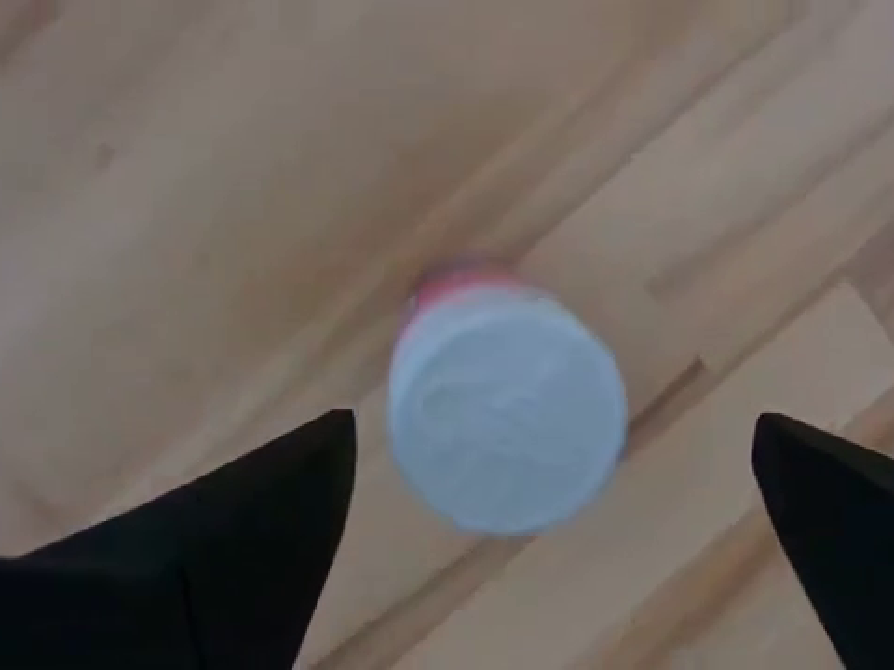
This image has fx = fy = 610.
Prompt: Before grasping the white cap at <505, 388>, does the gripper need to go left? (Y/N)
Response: Y

